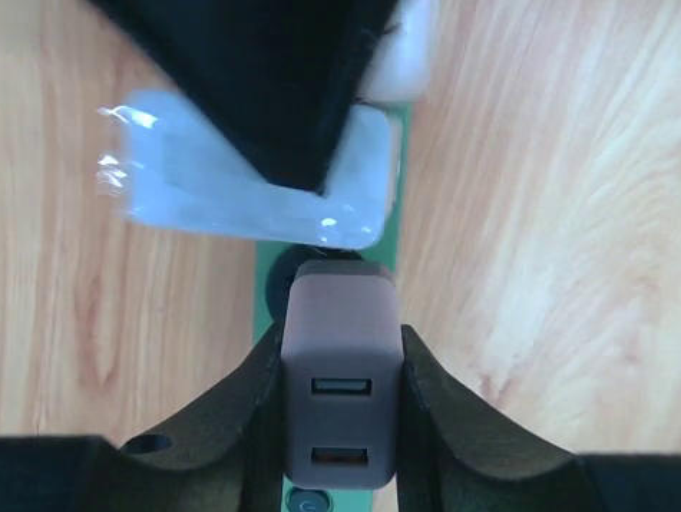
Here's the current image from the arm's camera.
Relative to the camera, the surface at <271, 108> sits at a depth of 8.9 centimeters.
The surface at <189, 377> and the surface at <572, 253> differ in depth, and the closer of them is the surface at <572, 253>.
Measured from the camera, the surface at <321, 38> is 7.9 centimeters away.
